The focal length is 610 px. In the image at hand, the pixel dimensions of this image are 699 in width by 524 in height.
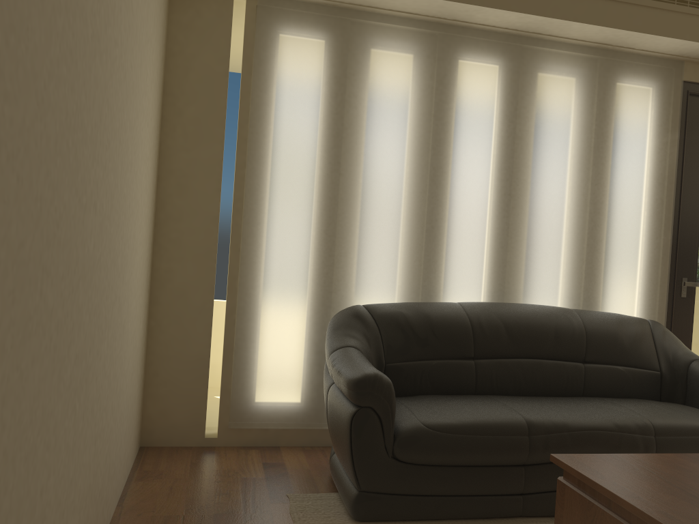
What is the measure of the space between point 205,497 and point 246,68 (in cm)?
229

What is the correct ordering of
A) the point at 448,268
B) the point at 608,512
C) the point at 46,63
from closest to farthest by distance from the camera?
the point at 46,63 → the point at 608,512 → the point at 448,268

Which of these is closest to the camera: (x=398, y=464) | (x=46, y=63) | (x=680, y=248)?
(x=46, y=63)

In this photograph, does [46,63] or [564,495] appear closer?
[46,63]

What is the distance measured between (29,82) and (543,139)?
10.9 ft

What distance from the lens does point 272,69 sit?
347 centimetres

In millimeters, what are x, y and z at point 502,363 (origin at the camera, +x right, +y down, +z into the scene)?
(843, 558, 3332)

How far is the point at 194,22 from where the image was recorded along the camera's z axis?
339 centimetres

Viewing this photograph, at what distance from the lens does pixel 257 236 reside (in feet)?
11.4

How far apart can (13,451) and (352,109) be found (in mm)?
2808

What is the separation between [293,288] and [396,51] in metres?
1.55

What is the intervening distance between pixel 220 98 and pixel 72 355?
218 cm

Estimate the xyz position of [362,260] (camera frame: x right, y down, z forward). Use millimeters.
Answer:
(75, -10, 3603)

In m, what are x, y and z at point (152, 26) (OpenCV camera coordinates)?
(-0.89, -1.06, 2.74)

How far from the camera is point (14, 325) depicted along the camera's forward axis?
111 centimetres

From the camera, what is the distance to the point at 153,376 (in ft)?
11.1

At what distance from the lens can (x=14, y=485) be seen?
117 cm

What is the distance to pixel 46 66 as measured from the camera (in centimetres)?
119

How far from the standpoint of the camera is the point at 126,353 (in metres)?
2.60

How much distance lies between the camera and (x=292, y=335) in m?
3.52

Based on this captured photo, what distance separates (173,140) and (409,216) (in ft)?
4.69

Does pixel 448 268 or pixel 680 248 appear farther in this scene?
pixel 680 248
